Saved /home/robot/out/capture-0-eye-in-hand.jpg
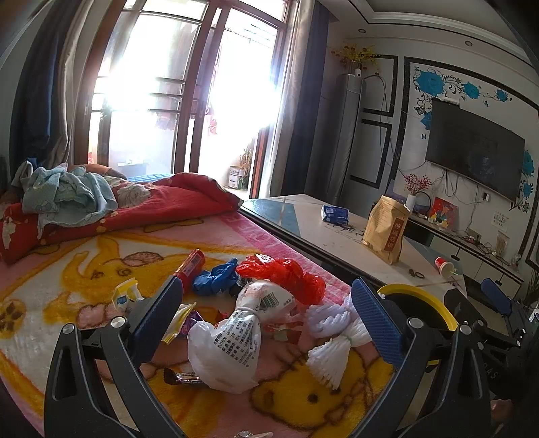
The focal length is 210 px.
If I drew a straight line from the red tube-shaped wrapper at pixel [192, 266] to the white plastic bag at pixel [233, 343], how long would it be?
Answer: 180 mm
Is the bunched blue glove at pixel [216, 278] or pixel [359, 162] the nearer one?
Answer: the bunched blue glove at pixel [216, 278]
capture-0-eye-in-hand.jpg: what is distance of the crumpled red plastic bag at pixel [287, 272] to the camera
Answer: 285 mm
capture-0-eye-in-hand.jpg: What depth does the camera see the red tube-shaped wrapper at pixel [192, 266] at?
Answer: 310 mm
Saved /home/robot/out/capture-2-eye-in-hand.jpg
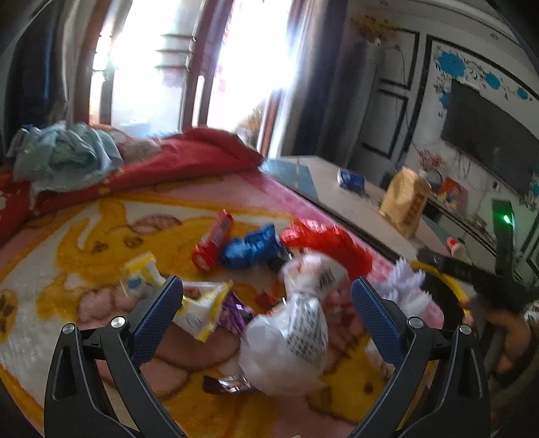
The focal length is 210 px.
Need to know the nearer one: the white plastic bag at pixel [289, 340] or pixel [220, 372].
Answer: the white plastic bag at pixel [289, 340]
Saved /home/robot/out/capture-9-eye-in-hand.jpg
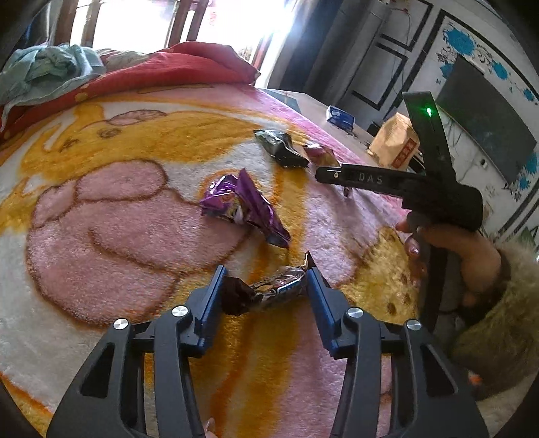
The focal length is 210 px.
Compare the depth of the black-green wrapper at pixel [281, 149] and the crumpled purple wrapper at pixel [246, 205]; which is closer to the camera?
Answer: the crumpled purple wrapper
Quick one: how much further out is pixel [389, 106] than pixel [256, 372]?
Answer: 1676 mm
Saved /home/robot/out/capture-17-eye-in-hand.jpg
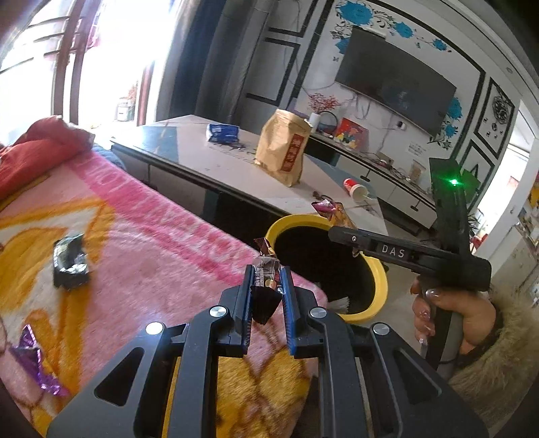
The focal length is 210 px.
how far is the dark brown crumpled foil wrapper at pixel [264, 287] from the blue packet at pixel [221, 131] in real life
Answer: 969 mm
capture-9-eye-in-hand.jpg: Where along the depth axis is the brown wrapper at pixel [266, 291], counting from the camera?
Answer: 111 mm
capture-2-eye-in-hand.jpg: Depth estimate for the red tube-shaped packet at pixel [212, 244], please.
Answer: 241 mm
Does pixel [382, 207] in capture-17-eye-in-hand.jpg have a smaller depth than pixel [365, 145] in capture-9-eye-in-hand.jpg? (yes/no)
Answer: no
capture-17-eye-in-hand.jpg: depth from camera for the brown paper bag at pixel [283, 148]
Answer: 689 mm
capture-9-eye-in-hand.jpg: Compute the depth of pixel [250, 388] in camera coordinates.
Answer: 82 mm
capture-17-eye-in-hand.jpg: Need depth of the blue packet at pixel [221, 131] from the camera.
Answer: 919 mm
